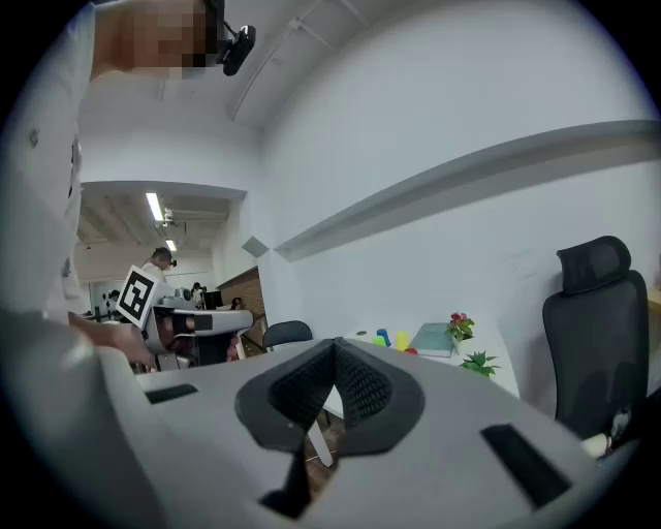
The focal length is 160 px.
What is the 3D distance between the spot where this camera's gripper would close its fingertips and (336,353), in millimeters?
14

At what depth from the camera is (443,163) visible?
486 millimetres

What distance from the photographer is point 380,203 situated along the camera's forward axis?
2.719 feet

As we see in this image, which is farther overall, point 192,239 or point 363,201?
point 192,239

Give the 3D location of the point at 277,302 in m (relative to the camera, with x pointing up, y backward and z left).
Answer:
(-0.365, -1.384, 0.540)

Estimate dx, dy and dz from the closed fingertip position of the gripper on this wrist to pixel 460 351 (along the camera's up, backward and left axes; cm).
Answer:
(-25.8, -31.2, -44.4)

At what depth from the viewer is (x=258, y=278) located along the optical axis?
2.334 m

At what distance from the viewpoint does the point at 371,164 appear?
2.268 feet

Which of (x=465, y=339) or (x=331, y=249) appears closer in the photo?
(x=465, y=339)

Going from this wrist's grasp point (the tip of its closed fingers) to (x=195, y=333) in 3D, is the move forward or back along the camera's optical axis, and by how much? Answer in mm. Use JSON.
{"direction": "forward", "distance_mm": 28}

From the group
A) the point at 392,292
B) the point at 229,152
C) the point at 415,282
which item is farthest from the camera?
the point at 229,152

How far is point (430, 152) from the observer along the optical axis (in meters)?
0.504

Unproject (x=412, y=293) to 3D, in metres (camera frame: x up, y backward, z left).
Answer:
(-0.162, -0.766, -0.405)

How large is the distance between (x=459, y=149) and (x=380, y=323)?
96.3 centimetres

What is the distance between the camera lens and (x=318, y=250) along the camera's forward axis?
1.226m

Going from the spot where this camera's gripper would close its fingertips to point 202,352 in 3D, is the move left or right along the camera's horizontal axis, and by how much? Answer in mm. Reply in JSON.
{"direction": "left", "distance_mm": 169}

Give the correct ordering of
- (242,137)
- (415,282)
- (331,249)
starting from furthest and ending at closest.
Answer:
(242,137) → (331,249) → (415,282)

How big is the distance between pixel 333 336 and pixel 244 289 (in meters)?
2.481

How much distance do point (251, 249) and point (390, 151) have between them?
1.516m

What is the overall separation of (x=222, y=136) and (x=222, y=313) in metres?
2.104

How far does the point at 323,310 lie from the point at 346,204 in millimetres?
839

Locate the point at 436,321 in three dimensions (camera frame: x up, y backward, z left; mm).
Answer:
(-297, -685, -510)

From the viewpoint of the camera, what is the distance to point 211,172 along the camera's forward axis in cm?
113.5

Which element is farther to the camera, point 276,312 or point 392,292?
point 276,312

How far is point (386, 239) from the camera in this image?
2.769 ft

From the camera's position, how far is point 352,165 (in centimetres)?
76.5

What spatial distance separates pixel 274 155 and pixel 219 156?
57.8 cm
